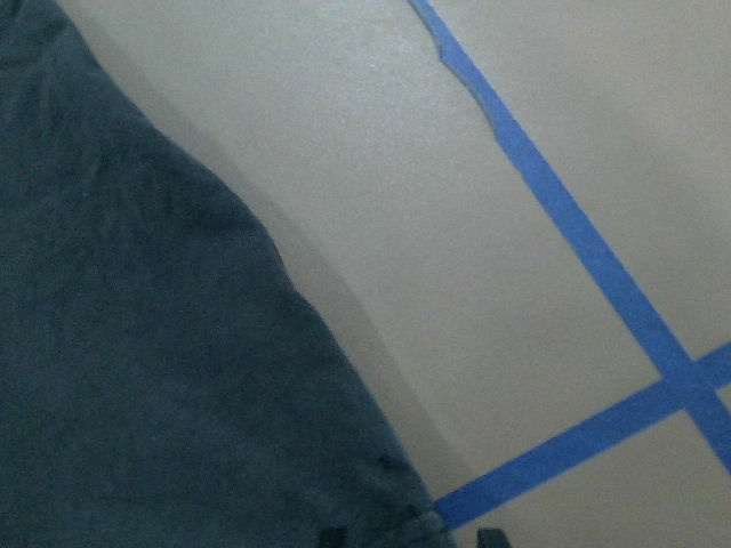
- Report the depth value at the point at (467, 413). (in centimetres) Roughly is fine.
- Roughly 17 centimetres.
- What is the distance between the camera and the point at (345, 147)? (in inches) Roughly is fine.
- Roughly 8 inches.
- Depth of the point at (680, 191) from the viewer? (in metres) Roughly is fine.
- Roughly 0.17 metres.
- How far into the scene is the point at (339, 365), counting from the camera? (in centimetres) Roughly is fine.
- Roughly 18 centimetres.
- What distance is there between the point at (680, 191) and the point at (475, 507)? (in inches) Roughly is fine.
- Roughly 5 inches.
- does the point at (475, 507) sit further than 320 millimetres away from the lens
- No.
